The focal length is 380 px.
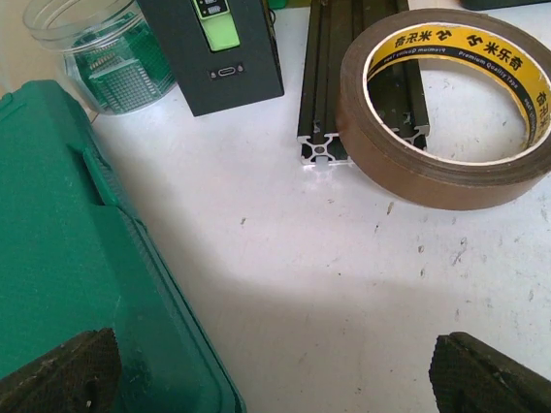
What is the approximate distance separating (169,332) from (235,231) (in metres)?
0.073

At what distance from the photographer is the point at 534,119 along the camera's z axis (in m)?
0.163

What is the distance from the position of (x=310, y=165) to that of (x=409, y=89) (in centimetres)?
5.9

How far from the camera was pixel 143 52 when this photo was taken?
235mm

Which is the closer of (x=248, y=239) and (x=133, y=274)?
(x=133, y=274)

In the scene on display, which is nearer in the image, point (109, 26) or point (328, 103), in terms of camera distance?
point (328, 103)

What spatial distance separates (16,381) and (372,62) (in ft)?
0.554

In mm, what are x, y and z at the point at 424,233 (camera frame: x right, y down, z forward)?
(64, 11, 161)

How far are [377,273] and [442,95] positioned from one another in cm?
10.7

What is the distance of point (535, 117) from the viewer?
6.39 inches

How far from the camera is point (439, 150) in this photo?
0.590 ft

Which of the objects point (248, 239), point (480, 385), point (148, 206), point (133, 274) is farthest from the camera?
point (148, 206)

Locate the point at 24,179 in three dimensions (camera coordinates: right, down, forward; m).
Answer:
(-0.116, -0.012, 0.174)

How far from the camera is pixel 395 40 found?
17.5 centimetres

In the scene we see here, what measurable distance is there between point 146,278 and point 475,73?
19.3 centimetres

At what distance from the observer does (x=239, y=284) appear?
6.35 inches

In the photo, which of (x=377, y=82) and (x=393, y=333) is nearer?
(x=393, y=333)

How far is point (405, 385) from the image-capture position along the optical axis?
12.8cm

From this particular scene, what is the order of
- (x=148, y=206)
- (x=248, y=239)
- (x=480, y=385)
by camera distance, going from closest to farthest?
(x=480, y=385)
(x=248, y=239)
(x=148, y=206)

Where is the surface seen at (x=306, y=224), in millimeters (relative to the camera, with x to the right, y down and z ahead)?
(14, 8, 176)

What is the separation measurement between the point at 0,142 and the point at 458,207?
22.7cm

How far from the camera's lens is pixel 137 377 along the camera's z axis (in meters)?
0.099

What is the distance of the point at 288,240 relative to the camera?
0.171m
